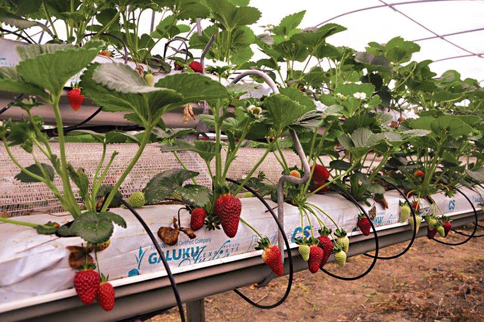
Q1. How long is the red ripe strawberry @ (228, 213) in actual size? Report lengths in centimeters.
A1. 5.2 cm.

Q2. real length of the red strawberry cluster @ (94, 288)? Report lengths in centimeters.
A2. I make the red strawberry cluster @ (94, 288) about 4.9 cm.

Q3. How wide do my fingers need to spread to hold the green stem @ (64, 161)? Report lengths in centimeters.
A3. 0.7 cm, roughly.

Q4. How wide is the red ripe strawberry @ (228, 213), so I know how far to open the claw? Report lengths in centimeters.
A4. About 3.0 cm.

